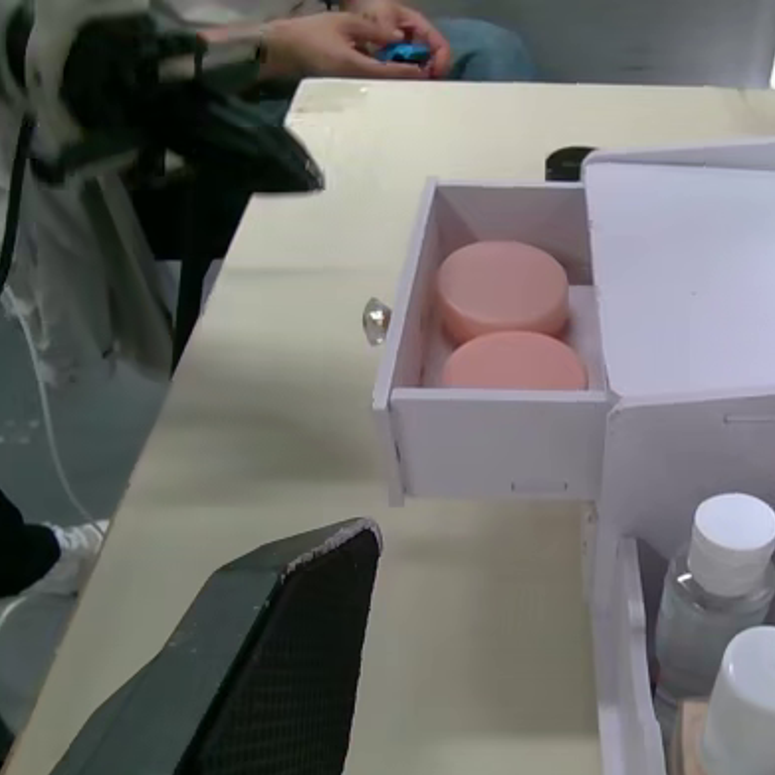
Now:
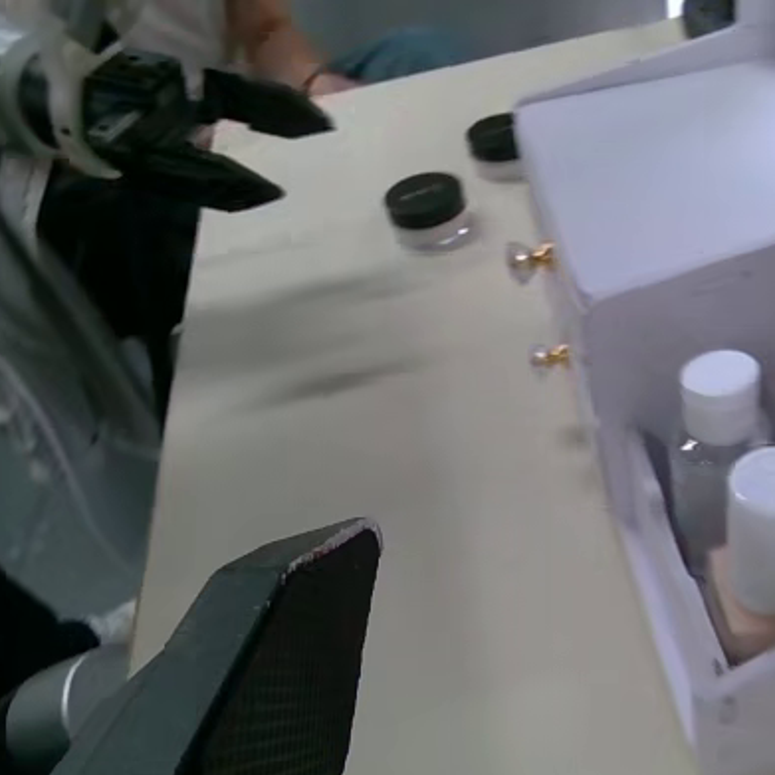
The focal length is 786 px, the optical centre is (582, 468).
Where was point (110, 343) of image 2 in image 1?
[144, 264]
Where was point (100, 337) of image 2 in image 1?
[136, 256]
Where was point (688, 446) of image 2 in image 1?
[684, 578]
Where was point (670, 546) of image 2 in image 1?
[643, 680]
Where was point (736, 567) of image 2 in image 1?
[708, 734]
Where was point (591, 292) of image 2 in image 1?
[621, 395]
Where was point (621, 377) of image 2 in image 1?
[634, 484]
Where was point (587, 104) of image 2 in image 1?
[666, 180]
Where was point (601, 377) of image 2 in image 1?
[613, 480]
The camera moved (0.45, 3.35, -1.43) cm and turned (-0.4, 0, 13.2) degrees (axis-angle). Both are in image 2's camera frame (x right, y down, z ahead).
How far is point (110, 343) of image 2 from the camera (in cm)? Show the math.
In image 1: (144, 264)
Lens distortion: too large to triangulate
Estimated depth ≈ 107.9 cm
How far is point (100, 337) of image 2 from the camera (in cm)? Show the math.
In image 1: (136, 256)
Lens distortion: too large to triangulate
Estimated depth ≈ 106.3 cm
